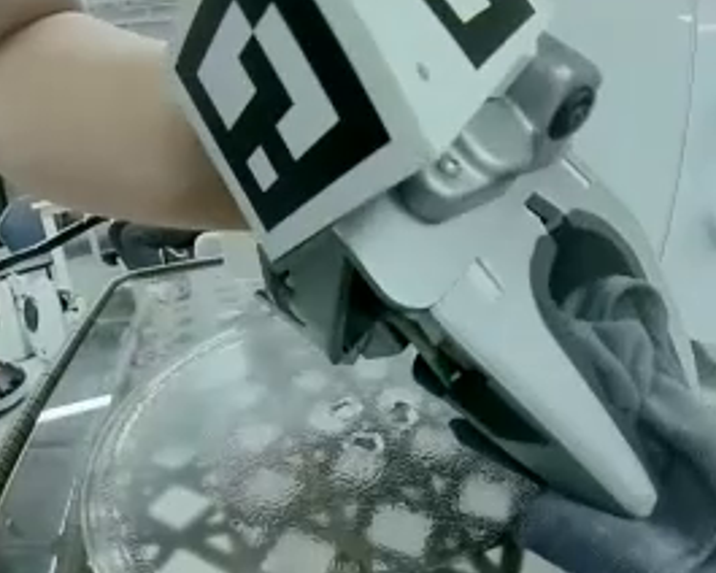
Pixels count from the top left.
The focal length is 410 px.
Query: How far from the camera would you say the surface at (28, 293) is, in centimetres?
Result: approximately 188.7 cm
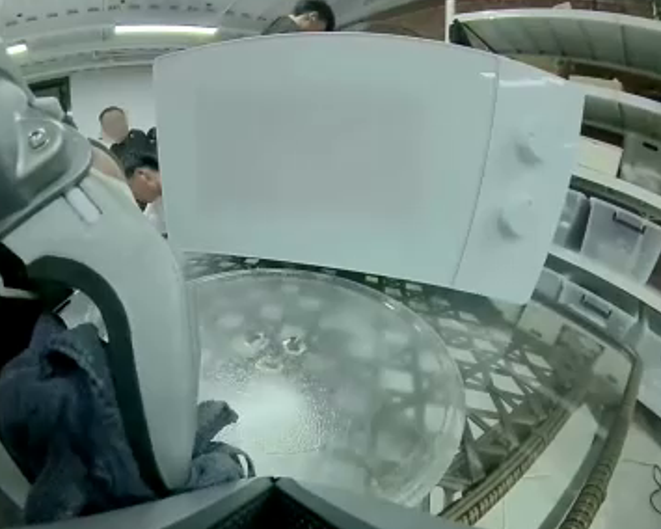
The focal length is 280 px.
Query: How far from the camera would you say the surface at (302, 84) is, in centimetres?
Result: approximately 26.9 cm
